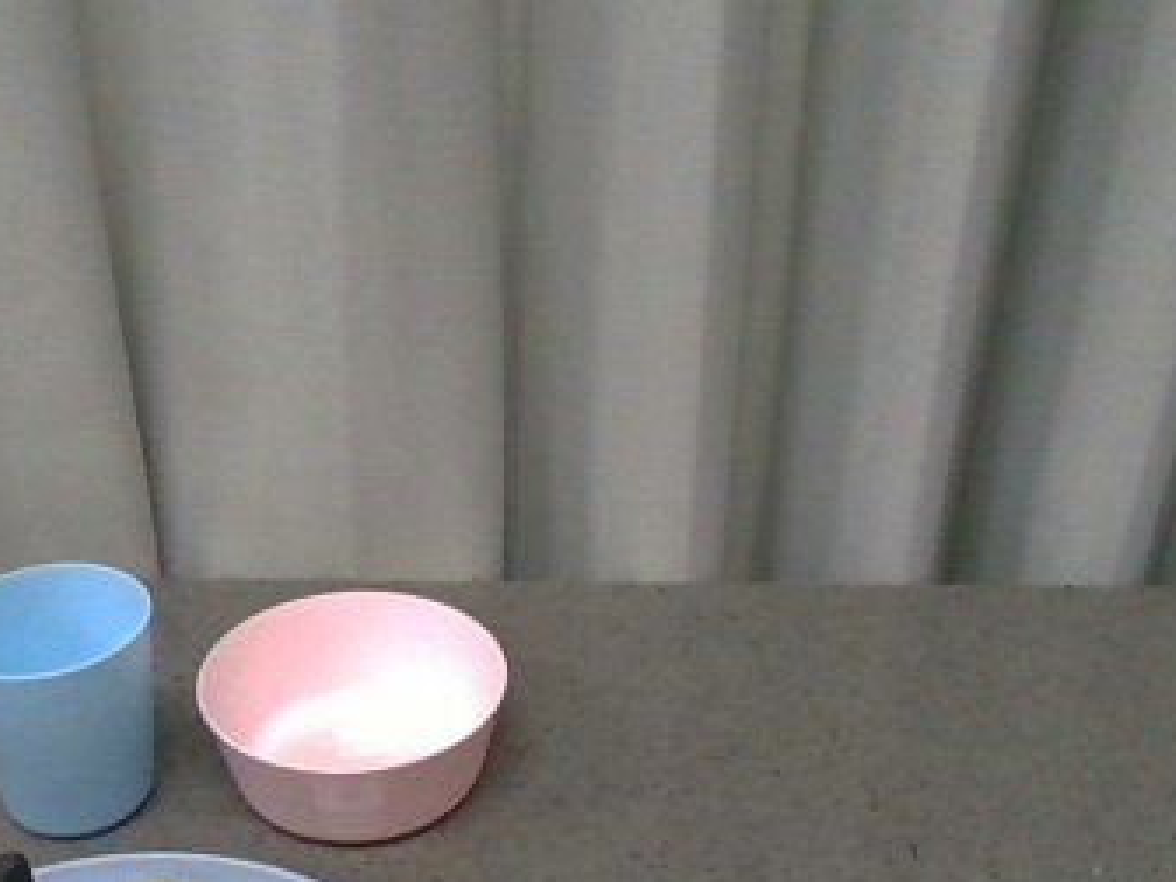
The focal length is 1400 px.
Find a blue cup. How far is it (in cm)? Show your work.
Pixel: (64, 771)
Opposite edges: (38, 565), (54, 834)
Size in pixels = √((54 − 38)² + (834 − 565)²) = 269 px
Real size ≈ 10.3 cm
Depth = focal length × real size ÷ size in pixels = 1400 × 10.3 ÷ 269 = 53.6 cm
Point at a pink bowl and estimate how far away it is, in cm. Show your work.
Pixel: (351, 701)
Opposite edges: (204, 717), (495, 717)
Size in pixels = 495 − 204 = 291 px
Real size ≈ 11.3 cm
Depth = focal length × real size ÷ size in pixels = 1400 × 11.3 ÷ 291 = 54.4 cm
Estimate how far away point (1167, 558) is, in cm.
71.9
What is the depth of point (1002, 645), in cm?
64.2
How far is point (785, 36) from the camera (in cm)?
59.5
